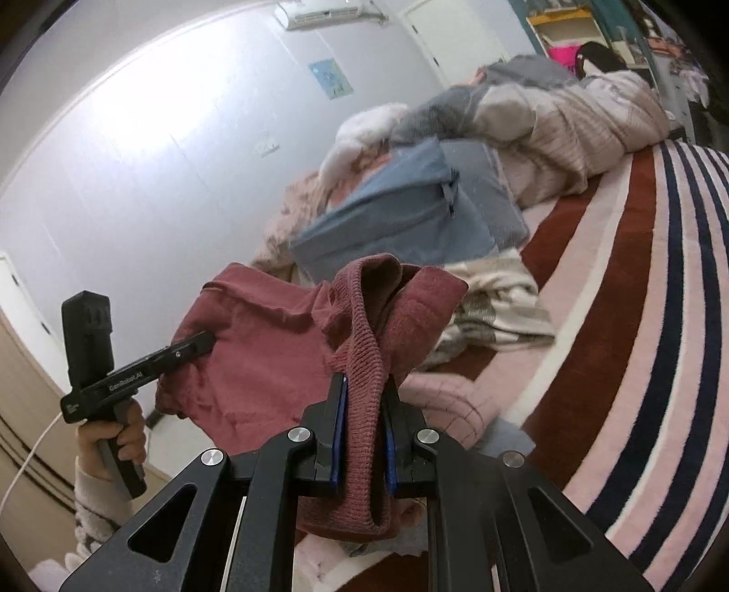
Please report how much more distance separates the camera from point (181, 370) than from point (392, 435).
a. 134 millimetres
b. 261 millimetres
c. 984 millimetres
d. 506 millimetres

a. 134 millimetres

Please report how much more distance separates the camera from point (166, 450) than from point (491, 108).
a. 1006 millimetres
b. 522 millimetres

a. 1006 millimetres

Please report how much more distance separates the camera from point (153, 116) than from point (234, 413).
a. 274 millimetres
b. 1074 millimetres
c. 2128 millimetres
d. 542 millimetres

b. 1074 millimetres

